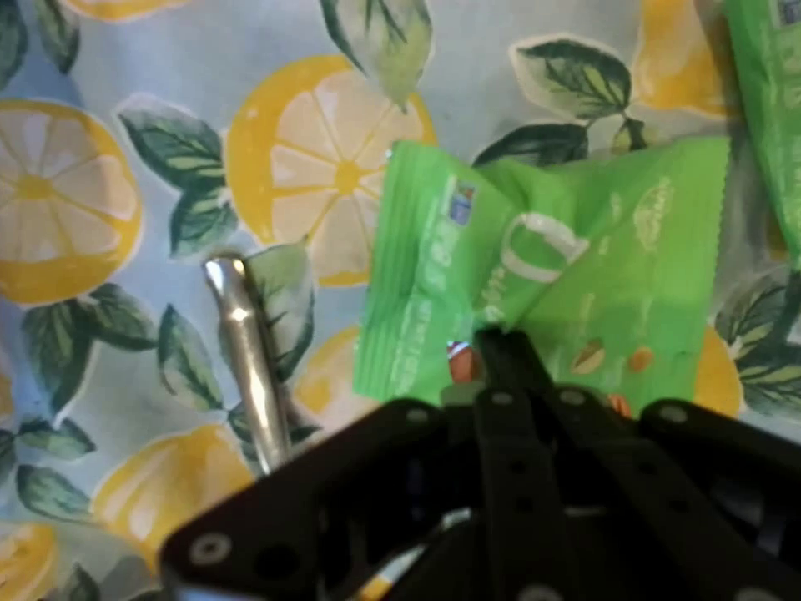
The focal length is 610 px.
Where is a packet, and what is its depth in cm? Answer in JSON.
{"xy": [633, 242], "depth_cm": 16.0}
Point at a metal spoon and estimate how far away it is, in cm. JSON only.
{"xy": [254, 367], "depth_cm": 22.6}
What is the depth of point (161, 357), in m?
0.238
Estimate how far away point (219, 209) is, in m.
0.220
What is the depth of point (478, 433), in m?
0.111
